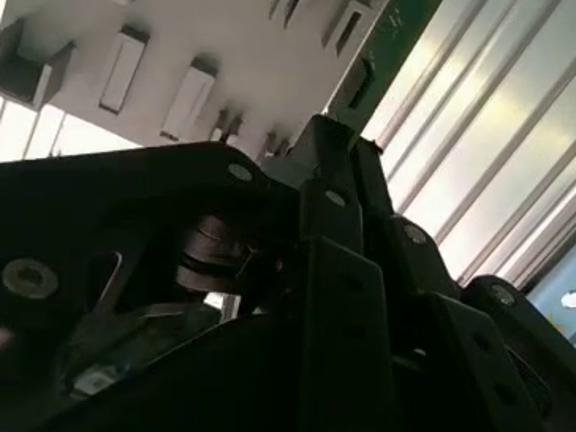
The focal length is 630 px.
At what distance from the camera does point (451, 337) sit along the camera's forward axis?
0.095 m

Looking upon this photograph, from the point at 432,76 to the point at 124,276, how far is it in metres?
0.341

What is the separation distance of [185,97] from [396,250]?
0.992 feet

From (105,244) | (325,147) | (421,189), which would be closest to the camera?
(105,244)

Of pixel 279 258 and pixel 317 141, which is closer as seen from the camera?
pixel 279 258

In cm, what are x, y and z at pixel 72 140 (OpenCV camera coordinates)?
(-15.2, -5.4, 44.1)

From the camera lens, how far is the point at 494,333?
0.100 meters

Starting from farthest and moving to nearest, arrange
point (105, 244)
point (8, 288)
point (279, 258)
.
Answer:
1. point (279, 258)
2. point (105, 244)
3. point (8, 288)

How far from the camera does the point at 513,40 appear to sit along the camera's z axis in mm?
389

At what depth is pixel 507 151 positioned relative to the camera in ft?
1.415

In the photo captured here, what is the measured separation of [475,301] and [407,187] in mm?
334

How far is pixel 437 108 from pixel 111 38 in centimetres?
21.6

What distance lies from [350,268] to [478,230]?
391 millimetres

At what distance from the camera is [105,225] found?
0.091 metres

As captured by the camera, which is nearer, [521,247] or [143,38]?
[143,38]

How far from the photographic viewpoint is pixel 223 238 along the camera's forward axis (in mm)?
114

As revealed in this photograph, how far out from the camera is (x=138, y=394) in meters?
0.071

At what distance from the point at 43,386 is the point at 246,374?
0.079 ft

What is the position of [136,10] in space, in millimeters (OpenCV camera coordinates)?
(-92, -126, 379)

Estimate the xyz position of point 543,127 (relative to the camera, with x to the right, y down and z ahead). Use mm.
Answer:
(174, -60, 420)

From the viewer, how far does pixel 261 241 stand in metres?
0.118

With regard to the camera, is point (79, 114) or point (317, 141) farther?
point (79, 114)

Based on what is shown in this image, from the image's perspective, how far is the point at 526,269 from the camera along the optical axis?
1.589 feet
